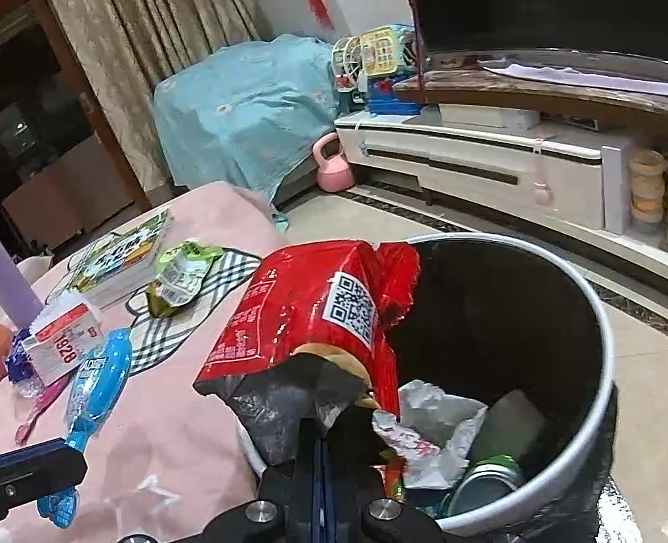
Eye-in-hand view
**Question:** Can you measure the spot at x=46, y=290 to the spot at x=147, y=199? [cm] Leave out the unit.
**Answer:** 188.1

**Question:** How far away from the viewer does the spot at x=627, y=117 sit? [cm] Leave out the unit.
**Answer:** 63.3

**Question:** What's the distance to the spot at x=630, y=451 from the camera position? [cm] Leave out the unit.
**Answer:** 50.4

